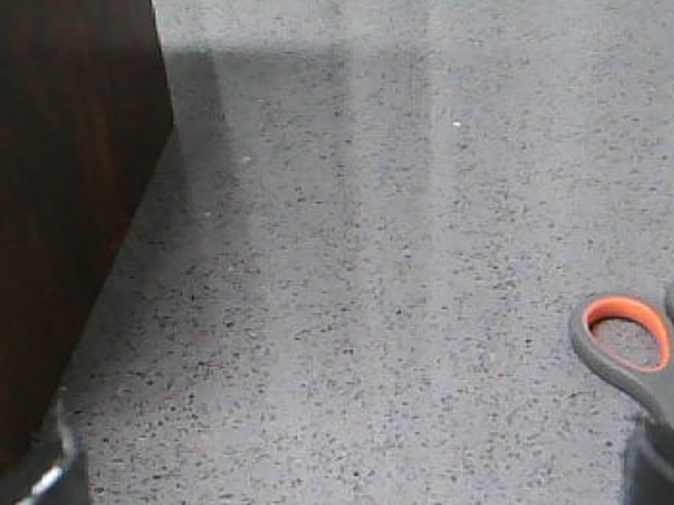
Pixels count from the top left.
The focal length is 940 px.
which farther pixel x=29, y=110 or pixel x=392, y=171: pixel x=392, y=171
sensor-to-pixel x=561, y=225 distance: 17.3 in
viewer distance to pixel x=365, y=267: 16.7 in
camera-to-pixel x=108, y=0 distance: 16.6 in
